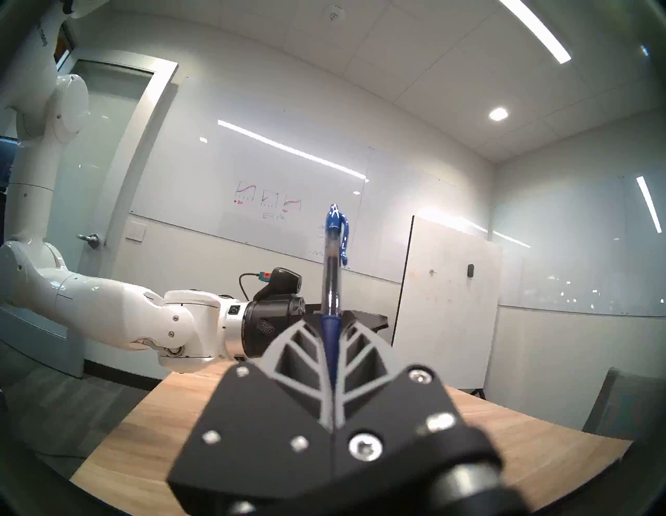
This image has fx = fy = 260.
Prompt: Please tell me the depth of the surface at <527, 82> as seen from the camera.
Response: Estimated at 175.6 centimetres.

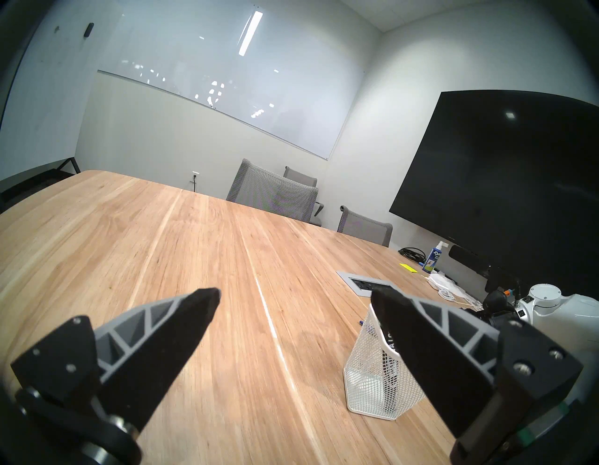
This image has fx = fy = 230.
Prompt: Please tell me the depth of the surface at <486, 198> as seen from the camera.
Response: Estimated at 107.0 centimetres.

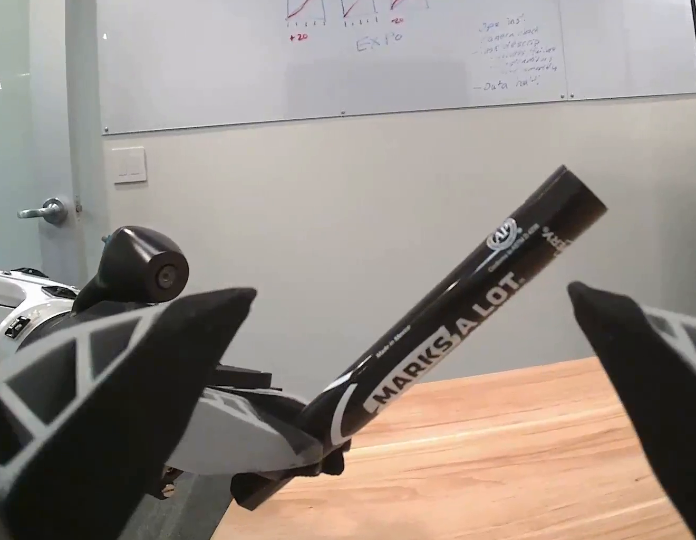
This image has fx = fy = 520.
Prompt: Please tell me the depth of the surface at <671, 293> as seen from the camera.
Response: Estimated at 194.8 centimetres.

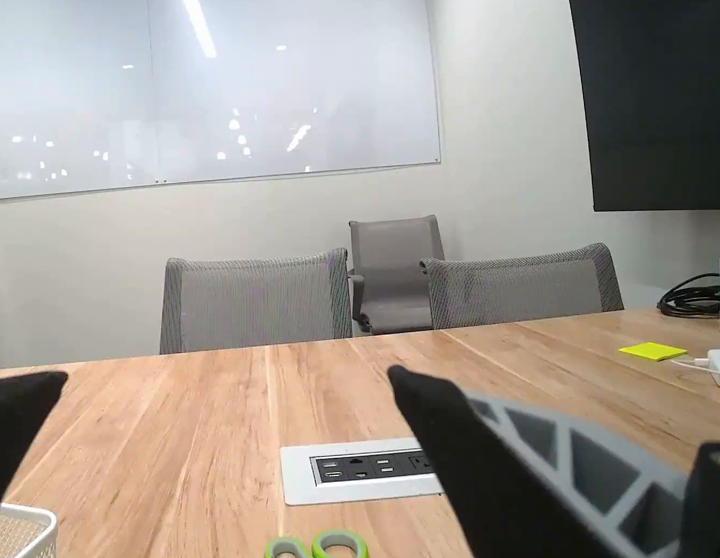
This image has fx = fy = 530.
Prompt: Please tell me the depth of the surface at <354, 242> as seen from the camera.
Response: Estimated at 270.8 centimetres.

